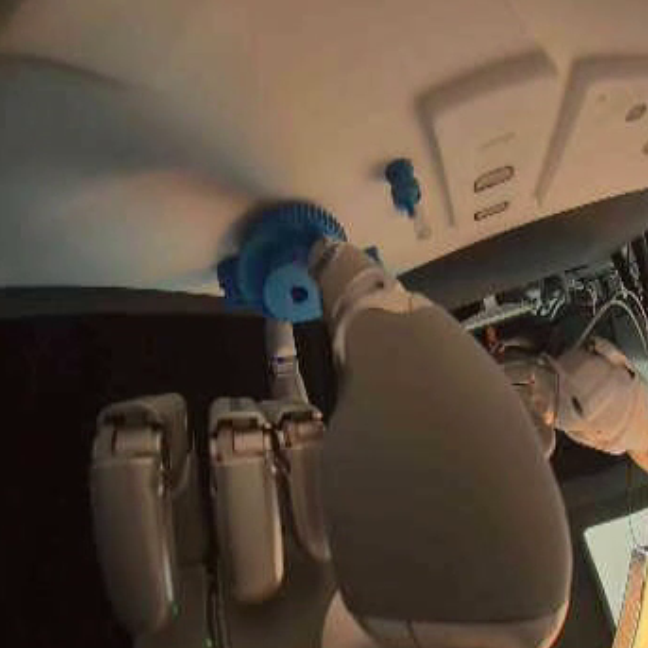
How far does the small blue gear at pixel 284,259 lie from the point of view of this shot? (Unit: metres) 0.13 m
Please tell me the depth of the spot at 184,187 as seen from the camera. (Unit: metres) 0.09 m
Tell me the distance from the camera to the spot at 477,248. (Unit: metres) 0.23 m
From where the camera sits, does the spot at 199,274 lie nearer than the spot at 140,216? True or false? False
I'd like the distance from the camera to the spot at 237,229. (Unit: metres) 0.13 m
